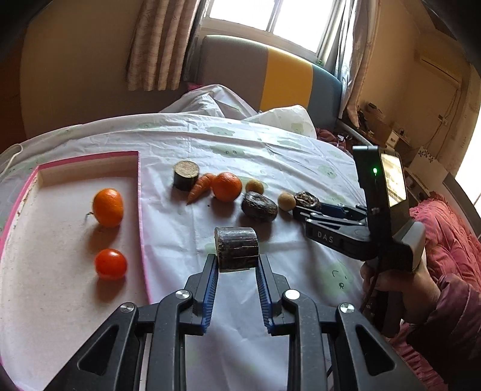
**How long would a straight line from the small red-orange fruit located at (110, 264) to the mandarin located at (108, 207) be?
A) 2.2 inches
B) 1.5 inches
C) 1.1 inches**
A

**What's the depth of the upright cane stub in this frame?
A) 5.5 inches
B) 14.0 inches
C) 8.8 inches**
C

**When you look at this picture and think about how far things are from the camera, which would you say is nearer, the mandarin or the pink tray?
A) the mandarin
B) the pink tray**
A

**Determine whether the upright cane stub is wider than 3 inches.
A) Yes
B) No**
B

**Out of the small red-orange fruit and the small carrot, which one is the farther away?
A) the small carrot
B) the small red-orange fruit**
A

